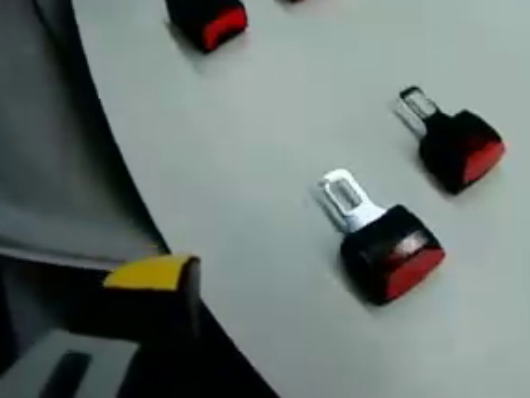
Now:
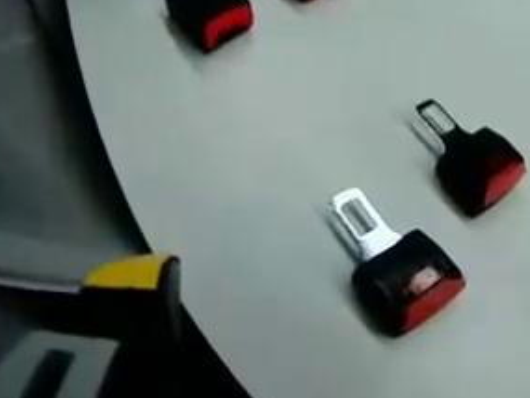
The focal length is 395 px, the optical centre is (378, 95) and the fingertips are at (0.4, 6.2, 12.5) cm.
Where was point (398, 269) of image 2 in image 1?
[382, 241]
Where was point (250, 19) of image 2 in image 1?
[244, 21]
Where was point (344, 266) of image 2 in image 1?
[333, 240]
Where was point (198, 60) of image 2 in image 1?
[198, 61]
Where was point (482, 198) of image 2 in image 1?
[462, 175]
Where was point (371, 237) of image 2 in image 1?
[356, 212]
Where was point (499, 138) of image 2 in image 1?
[477, 119]
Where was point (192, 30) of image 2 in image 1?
[193, 33]
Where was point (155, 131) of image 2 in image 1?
[161, 127]
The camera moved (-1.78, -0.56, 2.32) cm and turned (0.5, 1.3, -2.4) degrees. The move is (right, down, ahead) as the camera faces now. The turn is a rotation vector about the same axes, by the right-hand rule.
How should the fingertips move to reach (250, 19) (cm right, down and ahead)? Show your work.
Match in image 1: (244, 21)
Lens distortion: small
Corrected for the turn = (244, 21) rotated by (-0.5, -1.3, 2.4) degrees = (237, 18)
Disparity in x = 237 − 250 = -13 px
Pixels from centre = 237 − 378 = -141 px
Depth = (focal length × move right − pixels from centre × move ahead) ÷ disparity = (395 × (-1.78) − (-141) × 2.32) ÷ (-13) = (-703.1 − (-327.12)) ÷ (-13) = -375.98 ÷ (-13) = 28.9 cm
Right of the camera ≈ -9.9 cm
Down from the camera ≈ -5.8 cm
From the fingertips = (right, down, depth) − fingertips = (-9.9, -5.8, 28.9) − (0.4, 6.2, 12.5) = (-10.3, -12.0, 16.4) cm
Between the fingers? no
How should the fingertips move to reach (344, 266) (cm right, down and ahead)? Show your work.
Match in image 1: (333, 240)
Lens distortion: large, but it mostly cancels out here
Corrected for the turn = (333, 240) rotated by (-0.5, -1.3, 2.4) degrees = (318, 242)
Disparity in x = 318 − 344 = -26 px
Pixels from centre = 318 − 378 = -60 px
Depth = (focal length × move right − pixels from centre × move ahead) ÷ disparity = (395 × (-1.78) − (-60) × 2.32) ÷ (-26) = (-703.1 − (-139.2)) ÷ (-26) = -563.9 ÷ (-26) = 21.7 cm
Right of the camera ≈ -2.0 cm
Down from the camera ≈ 10.2 cm
From the fingertips = (right, down, depth) − fingertips = (-2.0, 10.2, 21.7) − (0.4, 6.2, 12.5) = (-2.4, 4.0, 9.2) cm
Between the fingers? no
